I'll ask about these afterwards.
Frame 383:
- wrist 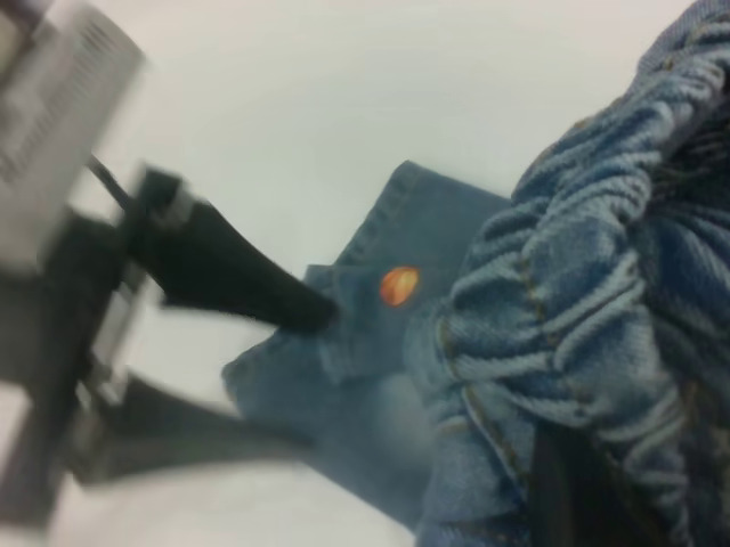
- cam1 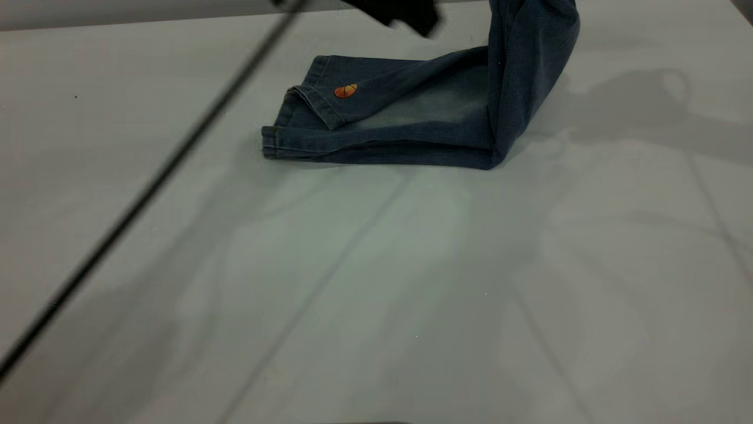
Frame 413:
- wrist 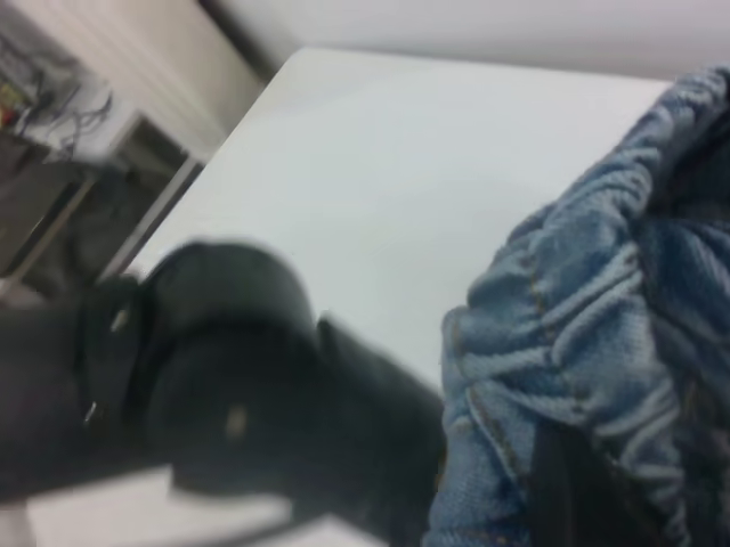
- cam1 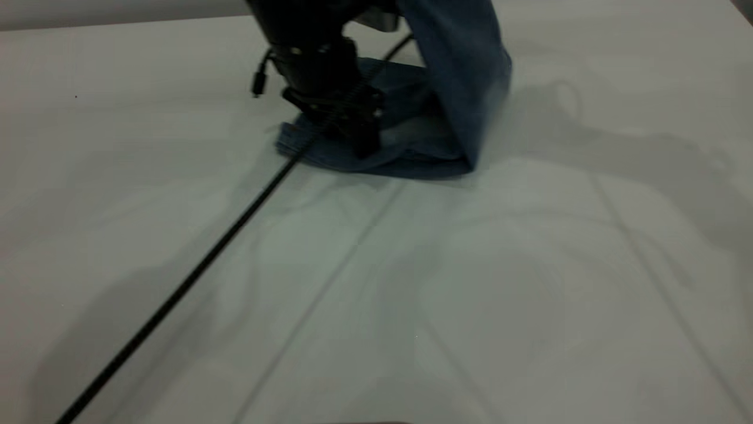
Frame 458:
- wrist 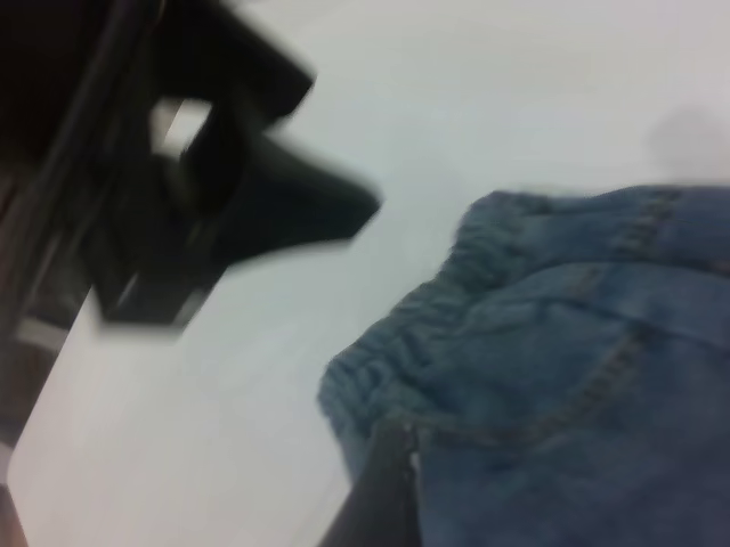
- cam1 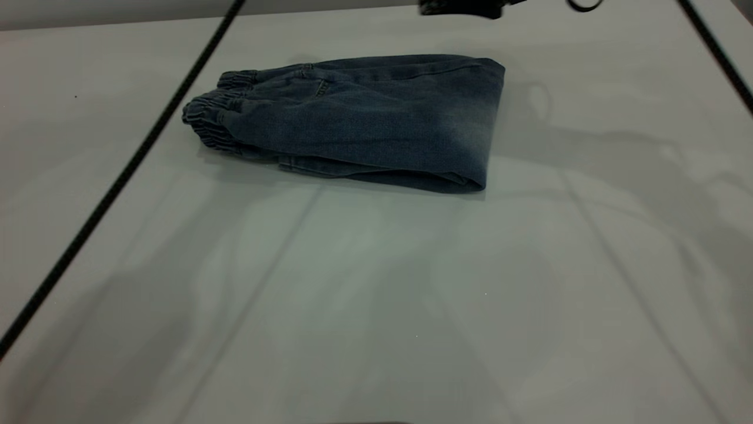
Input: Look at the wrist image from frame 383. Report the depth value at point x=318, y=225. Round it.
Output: Close to 45 centimeters.
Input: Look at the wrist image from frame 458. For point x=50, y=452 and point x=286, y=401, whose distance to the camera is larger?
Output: Point x=50, y=452.
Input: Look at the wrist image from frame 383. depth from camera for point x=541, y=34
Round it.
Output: That's 40 centimeters.
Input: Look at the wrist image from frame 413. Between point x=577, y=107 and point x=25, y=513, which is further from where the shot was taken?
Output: It would be point x=25, y=513.
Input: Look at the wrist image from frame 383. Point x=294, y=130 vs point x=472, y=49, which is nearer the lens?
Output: Point x=472, y=49, I think.
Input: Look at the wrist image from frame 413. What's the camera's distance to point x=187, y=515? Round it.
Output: That's 54 centimeters.
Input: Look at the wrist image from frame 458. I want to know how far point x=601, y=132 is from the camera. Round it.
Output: That's 32 centimeters.
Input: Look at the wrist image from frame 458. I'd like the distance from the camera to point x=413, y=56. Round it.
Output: About 46 centimeters from the camera.
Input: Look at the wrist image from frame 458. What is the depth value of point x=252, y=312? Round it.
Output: Roughly 49 centimeters from the viewpoint.
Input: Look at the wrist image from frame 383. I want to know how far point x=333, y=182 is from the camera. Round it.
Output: I'd estimate 45 centimeters.
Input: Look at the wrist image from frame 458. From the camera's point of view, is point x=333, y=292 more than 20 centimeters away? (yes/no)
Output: Yes
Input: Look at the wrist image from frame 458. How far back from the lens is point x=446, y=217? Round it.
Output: Roughly 38 centimeters.
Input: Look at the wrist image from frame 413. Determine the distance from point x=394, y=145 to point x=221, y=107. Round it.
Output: They're about 39 centimeters apart.
